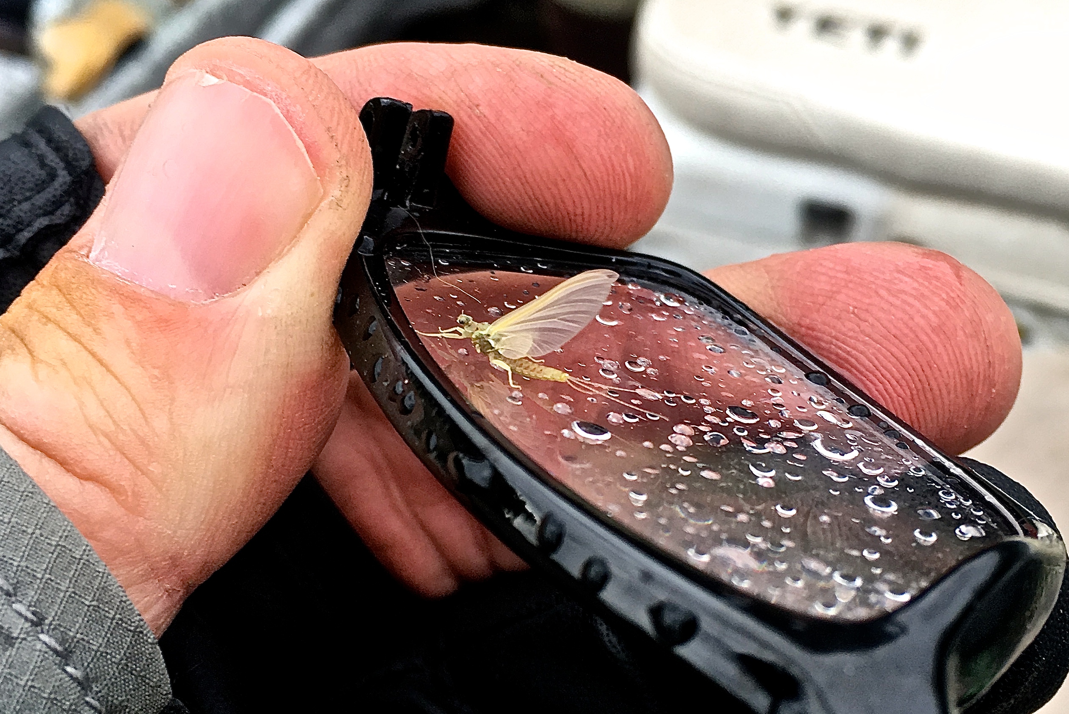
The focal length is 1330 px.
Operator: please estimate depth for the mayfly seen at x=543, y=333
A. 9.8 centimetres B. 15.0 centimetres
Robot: A. 9.8 centimetres
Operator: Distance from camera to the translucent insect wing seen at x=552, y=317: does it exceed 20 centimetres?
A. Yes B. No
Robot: B. No
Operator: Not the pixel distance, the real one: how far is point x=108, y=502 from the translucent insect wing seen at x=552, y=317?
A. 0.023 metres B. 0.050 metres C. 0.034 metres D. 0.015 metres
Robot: C. 0.034 metres
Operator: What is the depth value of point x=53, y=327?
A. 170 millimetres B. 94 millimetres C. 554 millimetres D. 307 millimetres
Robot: B. 94 millimetres
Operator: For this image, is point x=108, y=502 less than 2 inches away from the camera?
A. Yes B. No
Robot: B. No
